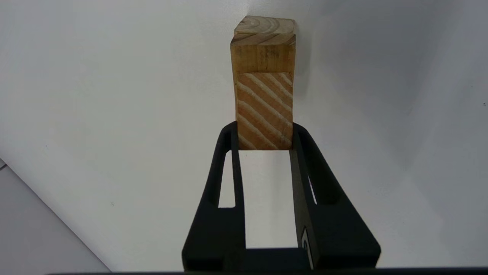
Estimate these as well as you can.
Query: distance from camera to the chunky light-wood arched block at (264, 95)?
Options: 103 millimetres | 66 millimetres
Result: 103 millimetres
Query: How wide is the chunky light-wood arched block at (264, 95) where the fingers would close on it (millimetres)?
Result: 24 millimetres
